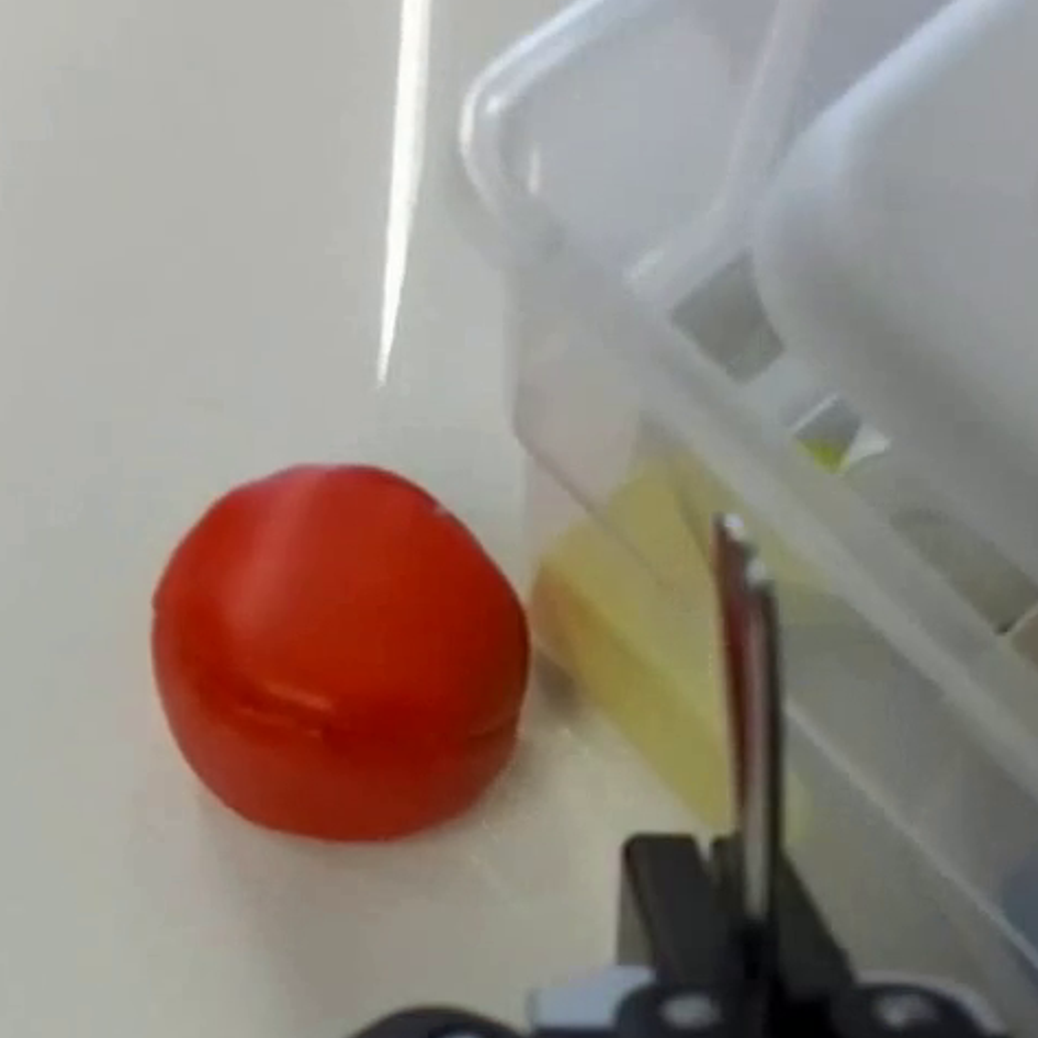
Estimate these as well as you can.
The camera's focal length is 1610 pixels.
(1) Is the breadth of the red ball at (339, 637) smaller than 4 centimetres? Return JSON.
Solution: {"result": false}
